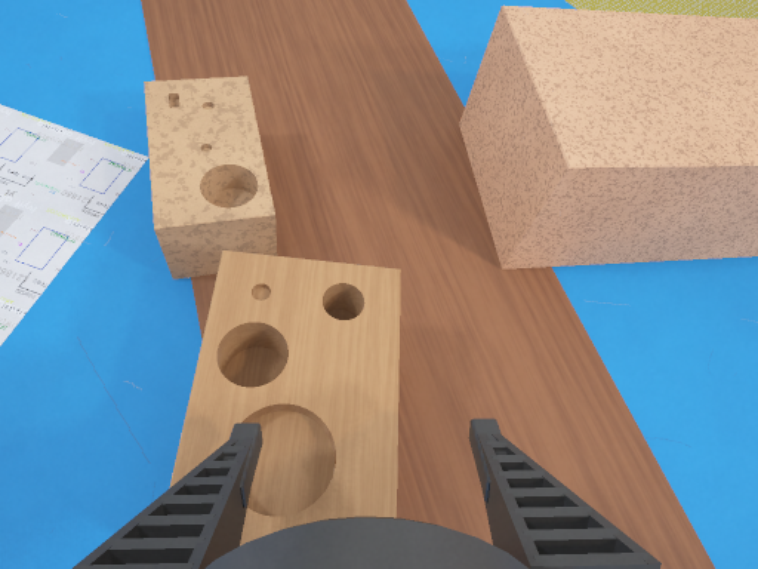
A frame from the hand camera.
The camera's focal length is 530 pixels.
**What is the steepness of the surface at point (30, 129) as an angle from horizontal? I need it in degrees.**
0 deg.

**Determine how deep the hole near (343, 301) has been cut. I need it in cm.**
2.4 centimetres.

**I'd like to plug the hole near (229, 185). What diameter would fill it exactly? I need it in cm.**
2.8 centimetres.

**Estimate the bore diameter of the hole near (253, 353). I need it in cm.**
2.7 centimetres.

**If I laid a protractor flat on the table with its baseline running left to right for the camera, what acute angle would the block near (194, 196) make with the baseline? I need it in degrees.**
75 deg.

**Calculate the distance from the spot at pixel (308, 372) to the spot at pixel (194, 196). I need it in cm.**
11.3 centimetres.

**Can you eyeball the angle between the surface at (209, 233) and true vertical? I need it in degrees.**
0 deg.

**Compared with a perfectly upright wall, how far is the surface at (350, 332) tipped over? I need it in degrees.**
90 deg.

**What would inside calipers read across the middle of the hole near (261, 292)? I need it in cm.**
0.8 centimetres.

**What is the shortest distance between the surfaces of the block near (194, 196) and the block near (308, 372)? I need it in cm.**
2.8 centimetres.

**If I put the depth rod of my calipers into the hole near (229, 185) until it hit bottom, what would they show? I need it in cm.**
1.9 centimetres.

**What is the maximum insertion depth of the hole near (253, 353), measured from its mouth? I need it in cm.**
2.5 centimetres.

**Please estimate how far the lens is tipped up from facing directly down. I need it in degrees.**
31 deg.

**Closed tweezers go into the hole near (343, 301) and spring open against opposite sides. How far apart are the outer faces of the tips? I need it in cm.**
1.8 centimetres.

